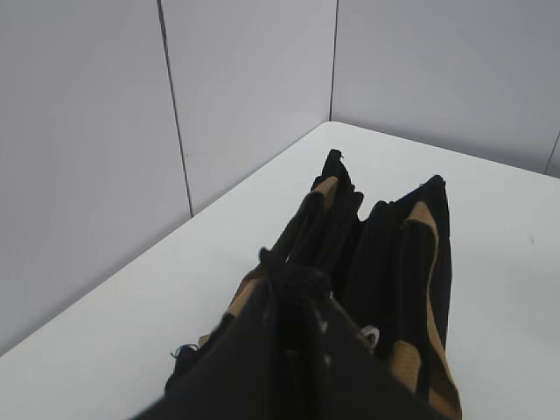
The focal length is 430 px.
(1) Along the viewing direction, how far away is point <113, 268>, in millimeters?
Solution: Its depth is about 543 mm.
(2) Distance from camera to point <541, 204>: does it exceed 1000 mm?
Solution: no
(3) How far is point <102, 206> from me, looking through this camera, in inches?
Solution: 19.7 in or so.
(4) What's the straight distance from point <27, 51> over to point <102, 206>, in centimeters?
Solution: Straight line: 18.4 cm.
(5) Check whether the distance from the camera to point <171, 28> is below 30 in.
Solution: yes
